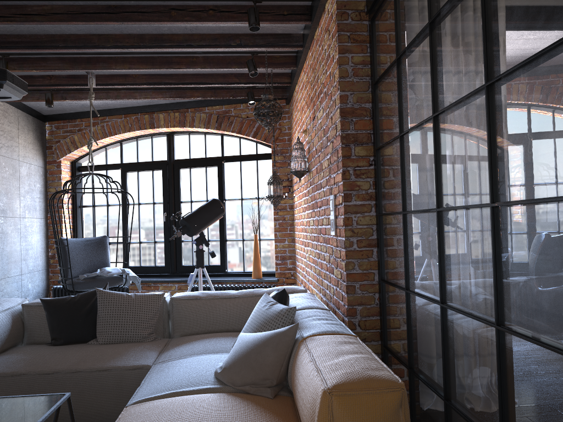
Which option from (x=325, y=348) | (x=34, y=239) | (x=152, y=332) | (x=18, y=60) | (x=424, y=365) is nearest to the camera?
(x=325, y=348)

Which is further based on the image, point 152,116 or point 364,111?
point 152,116

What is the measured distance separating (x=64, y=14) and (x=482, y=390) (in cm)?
342

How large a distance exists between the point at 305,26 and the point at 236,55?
928 mm

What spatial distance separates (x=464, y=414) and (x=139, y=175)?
1726 inches

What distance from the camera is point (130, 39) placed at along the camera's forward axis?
392 centimetres

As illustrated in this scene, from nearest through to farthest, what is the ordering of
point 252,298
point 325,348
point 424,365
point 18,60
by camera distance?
point 325,348 → point 424,365 → point 252,298 → point 18,60

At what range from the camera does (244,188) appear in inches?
1745

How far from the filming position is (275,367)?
2.25 metres

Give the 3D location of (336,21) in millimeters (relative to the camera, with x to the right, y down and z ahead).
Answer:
(322, -1137, 2870)

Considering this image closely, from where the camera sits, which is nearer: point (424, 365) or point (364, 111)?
point (424, 365)

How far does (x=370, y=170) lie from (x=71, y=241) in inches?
131

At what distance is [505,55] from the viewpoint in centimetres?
142

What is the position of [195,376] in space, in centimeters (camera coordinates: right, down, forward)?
(-42, 80, 239)

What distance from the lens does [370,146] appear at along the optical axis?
284cm

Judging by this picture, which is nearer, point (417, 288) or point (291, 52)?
point (417, 288)

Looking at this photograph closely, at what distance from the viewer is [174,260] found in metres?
6.37

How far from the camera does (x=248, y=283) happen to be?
5876mm

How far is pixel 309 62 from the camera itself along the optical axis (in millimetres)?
3990

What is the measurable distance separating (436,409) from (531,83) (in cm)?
138

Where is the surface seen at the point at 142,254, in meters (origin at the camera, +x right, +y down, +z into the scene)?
(-12.29, 3.54, 43.18)

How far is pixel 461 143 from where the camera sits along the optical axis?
173cm

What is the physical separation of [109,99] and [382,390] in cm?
482
